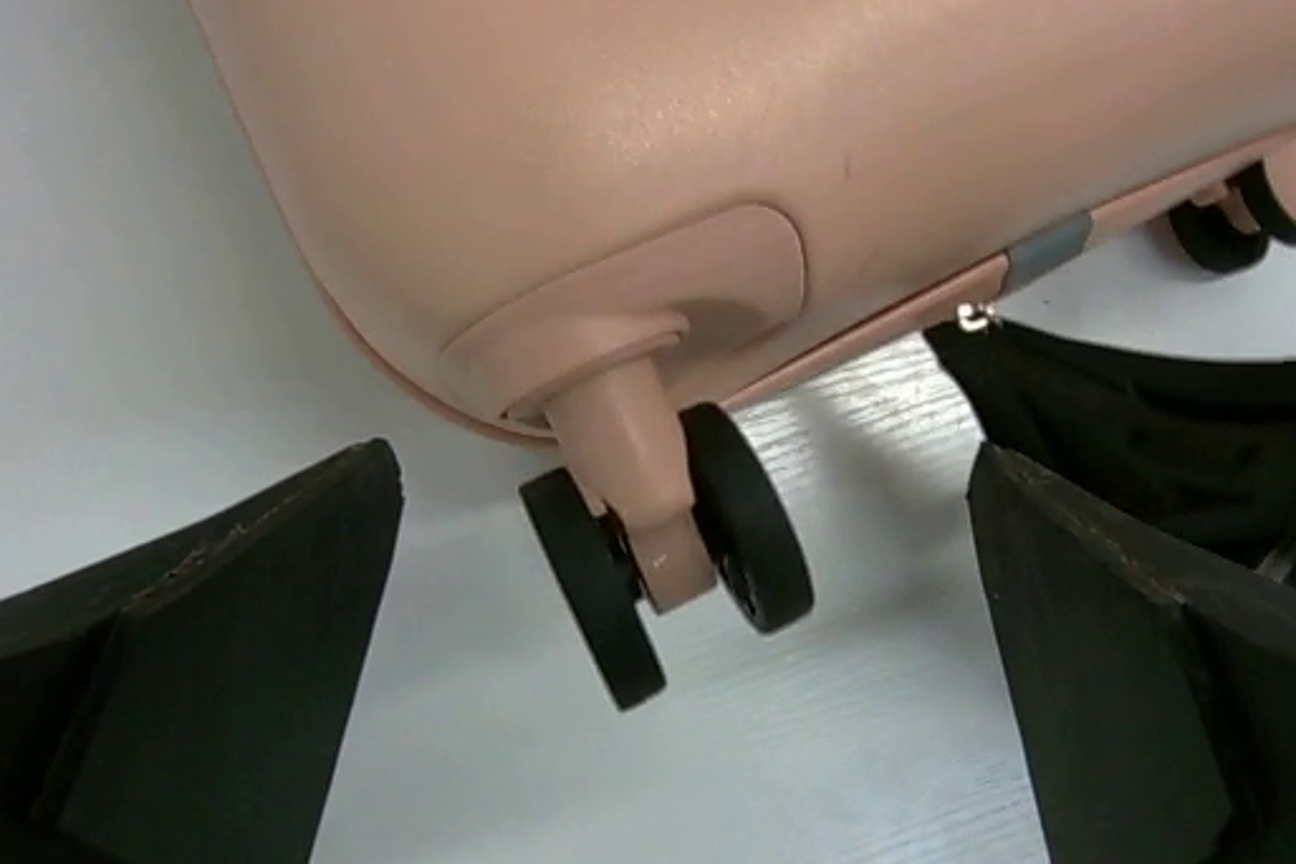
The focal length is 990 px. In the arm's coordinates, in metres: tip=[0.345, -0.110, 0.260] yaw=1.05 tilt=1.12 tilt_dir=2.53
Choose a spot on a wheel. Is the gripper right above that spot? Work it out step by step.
Wheel: pixel (744, 519)
Spot straight below the gripper: (646, 495)
Offset right in the picture ≈ 0.020 m
Offset up in the picture ≈ -0.005 m
Picture right, in the arm's axes = (cos(yaw), sin(yaw)) = (cos(1.05), sin(1.05)) = (0.498, 0.867)
Picture up, in the arm's axes = (-sin(yaw), cos(yaw)) = (-0.867, 0.498)
Move = offset right × picture right + offset up × picture up = 0.020 × (0.498, 0.867) + (-0.005) × (-0.867, 0.498) = (0.014, 0.015) m
Target = tip + move = (0.345, -0.110) + (0.014, 0.015) = (0.359, -0.095) m
Distance to move = √(0.014² + 0.015²) = 0.021 m
Lined up (within 0.02 m)? 0.021 ≥ 0.02, so no
